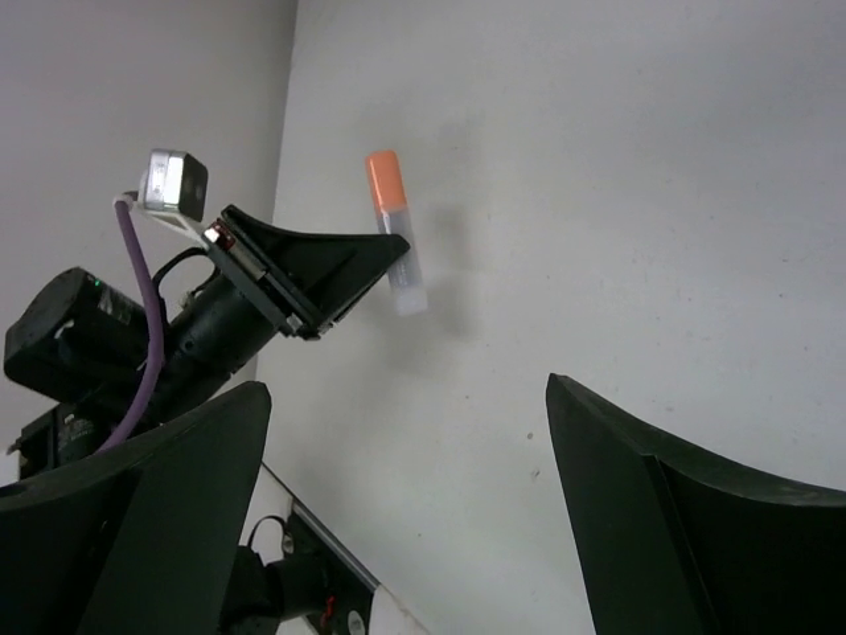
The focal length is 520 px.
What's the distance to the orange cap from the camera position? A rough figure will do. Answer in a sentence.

The distance between the lens and the orange cap is 37 centimeters.

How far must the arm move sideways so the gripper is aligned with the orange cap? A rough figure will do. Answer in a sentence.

The lateral move that lines the hand up with the orange cap is 2 centimeters left.

